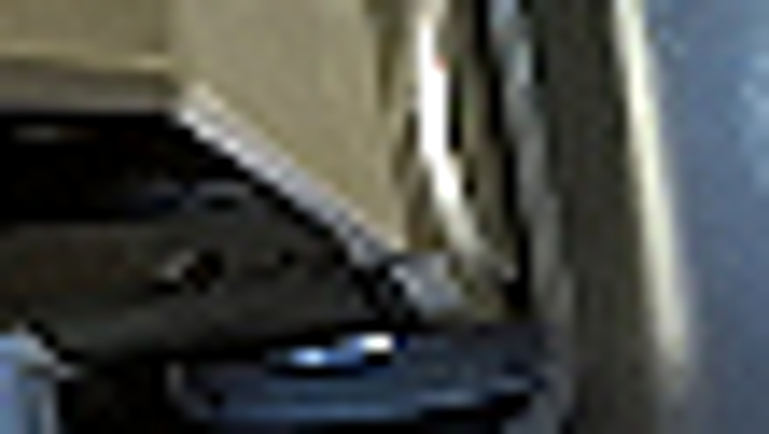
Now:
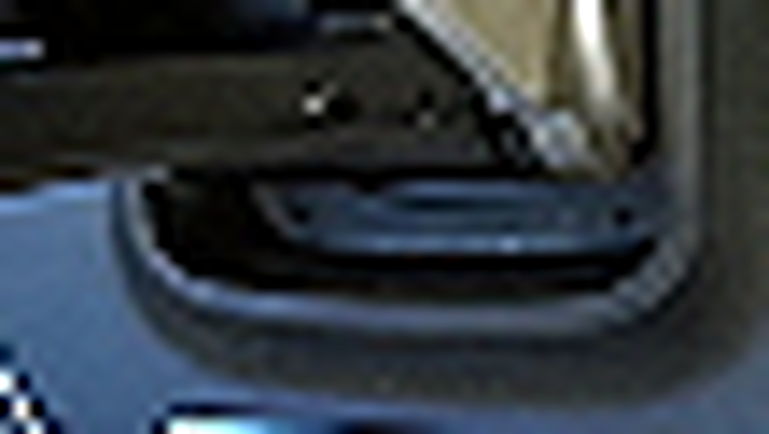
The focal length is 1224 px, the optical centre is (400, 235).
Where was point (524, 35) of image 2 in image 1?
[381, 191]
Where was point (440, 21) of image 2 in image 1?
[286, 176]
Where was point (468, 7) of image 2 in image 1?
[319, 166]
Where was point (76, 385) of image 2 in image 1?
out of view
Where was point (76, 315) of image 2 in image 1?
out of view
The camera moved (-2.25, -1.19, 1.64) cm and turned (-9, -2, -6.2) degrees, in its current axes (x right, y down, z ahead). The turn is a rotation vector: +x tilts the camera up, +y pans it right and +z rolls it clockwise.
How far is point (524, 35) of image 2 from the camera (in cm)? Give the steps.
Match in image 1: (381, 191)
Lens distortion: small
Without the rotation = (381, 191) rotated by (9, 2, 6.2) degrees = (439, -3)
Parallax in x = 439 - 524 = -85 px
Pixels from centre = 439 - 400 = 39 px
Depth = (focal length * move right - pixels from centre * move ahead) / parallax = (1224 * (-2.25) - 39 * 1.64) / (-85) = (-2754 - 63.96) / (-85) = -2817.96 / (-85) = 33.2 cm
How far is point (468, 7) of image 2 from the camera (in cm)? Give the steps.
Match in image 1: (319, 166)
Lens distortion: small
Without the rotation = (319, 166) rotated by (9, 2, 6.2) degrees = (379, -36)
Parallax in x = 379 - 468 = -89 px
Pixels from centre = 379 - 400 = -21 px
Depth = (focal length * move right - pixels from centre * move ahead) / parallax = (1224 * (-2.25) - (-21) * 1.64) / (-89) = (-2754 - (-34.44)) / (-89) = -2719.56 / (-89) = 30.6 cm
